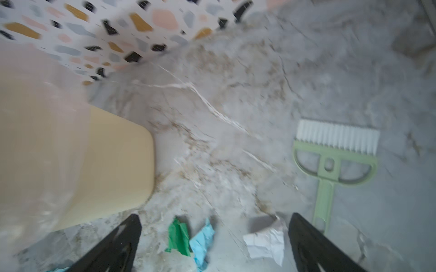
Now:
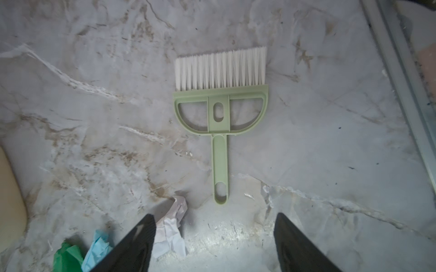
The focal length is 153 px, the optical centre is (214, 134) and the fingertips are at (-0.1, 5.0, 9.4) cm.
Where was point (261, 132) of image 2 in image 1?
[364, 190]
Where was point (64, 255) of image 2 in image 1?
[177, 227]
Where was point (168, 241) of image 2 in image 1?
[269, 248]
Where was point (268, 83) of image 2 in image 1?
[377, 156]
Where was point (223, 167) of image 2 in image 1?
[326, 207]
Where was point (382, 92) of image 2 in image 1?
out of view
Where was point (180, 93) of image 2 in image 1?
[300, 142]
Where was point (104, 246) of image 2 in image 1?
[212, 232]
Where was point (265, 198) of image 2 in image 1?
[360, 246]
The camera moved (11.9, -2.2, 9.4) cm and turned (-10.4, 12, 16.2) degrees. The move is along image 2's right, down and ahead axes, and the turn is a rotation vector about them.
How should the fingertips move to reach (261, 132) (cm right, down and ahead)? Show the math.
In image 1: (364, 190)
Lens distortion: small
With the camera's turn undone = (364, 190) rotated by (10.4, -12, -16.2) degrees = (313, 123)
Shift in x = 313 - 261 = 52 px
Pixels from centre = 313 - 214 = 99 px
Depth = (focal length · move right - pixels from centre · move ahead) / shift = (153 · 11.9 - 99 · 9.4) / 52 = (1820.7 - 930.6) / 52 = 890.1 / 52 = 17.1 cm
Right of the camera = (x - centre x) · depth / focal length = (261 - 214) · 17.1 / 153 = 5.3 cm
Down from the camera = (y - centre y) · depth / focal length = (132 - 134) · 17.1 / 153 = -0.2 cm
Offset = (right, down, depth) - fingertips = (5.3, -0.2, 17.1) - (-0.1, 5.0, 9.4) = (5.4, -5.2, 7.7) cm
Between the fingers? no
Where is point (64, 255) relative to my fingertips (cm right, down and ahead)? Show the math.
In image 1: (177, 227)
Lens distortion: small
With the camera's turn undone = (177, 227) rotated by (10.4, -12, -16.2) degrees = (170, 207)
Shift in x = 170 - 64 = 106 px
Pixels from centre = 170 - 214 = -44 px
Depth = (focal length · move right - pixels from centre · move ahead) / shift = (153 · 11.9 - (-44) · 9.4) / 106 = (1820.7 - (-413.6)) / 106 = 2234.3 / 106 = 21.1 cm
Right of the camera ≈ -20.7 cm
Down from the camera ≈ 15.7 cm
Offset = (right, down, depth) - fingertips = (-20.7, 15.7, 21.1) - (-0.1, 5.0, 9.4) = (-20.6, 10.7, 11.7) cm
Between the fingers? no
